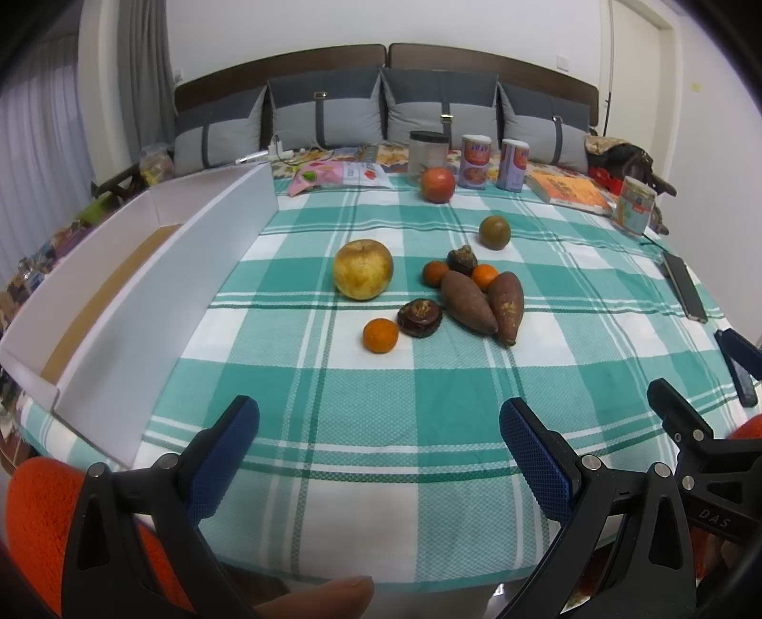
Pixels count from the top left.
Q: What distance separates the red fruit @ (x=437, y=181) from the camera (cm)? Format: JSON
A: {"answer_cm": 47.7}
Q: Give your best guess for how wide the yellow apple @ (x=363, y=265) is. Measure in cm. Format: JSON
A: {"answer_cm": 6.2}
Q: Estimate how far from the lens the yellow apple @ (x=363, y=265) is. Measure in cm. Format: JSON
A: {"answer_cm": 28.7}
